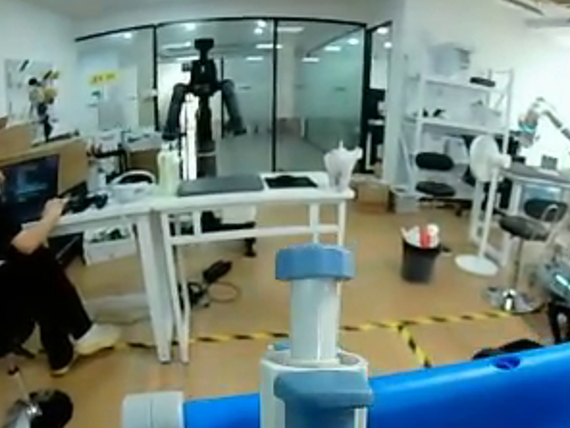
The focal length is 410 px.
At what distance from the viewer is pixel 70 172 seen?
297.5 cm

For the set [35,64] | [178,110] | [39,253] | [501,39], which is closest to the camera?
[39,253]

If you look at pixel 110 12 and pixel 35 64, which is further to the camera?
pixel 110 12

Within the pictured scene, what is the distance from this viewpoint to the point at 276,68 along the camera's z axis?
17.967 feet

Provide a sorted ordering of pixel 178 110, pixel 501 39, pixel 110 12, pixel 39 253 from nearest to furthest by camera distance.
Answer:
1. pixel 39 253
2. pixel 178 110
3. pixel 501 39
4. pixel 110 12

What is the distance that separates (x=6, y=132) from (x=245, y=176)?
233.6 centimetres

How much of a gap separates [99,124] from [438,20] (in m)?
4.076

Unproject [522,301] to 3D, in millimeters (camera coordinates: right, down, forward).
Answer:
(1534, 485, 2285)

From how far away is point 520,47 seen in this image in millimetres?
4312

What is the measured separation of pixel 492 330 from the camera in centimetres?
198.5

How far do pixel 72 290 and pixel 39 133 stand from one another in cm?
312.7

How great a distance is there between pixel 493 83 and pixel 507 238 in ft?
7.547

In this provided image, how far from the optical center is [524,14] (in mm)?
4112

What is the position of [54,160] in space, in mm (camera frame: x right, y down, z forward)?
(-1058, -314, 1698)

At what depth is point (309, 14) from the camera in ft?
17.060

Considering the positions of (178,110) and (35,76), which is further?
(35,76)

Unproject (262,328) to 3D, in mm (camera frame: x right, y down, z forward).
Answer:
(-115, 581, 2026)

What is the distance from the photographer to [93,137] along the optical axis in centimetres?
397.2

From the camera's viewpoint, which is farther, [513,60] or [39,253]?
[513,60]

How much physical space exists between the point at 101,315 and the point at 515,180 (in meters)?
2.862

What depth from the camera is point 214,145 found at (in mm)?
2916

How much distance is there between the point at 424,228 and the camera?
2534 mm

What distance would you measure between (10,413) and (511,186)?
144.96 inches
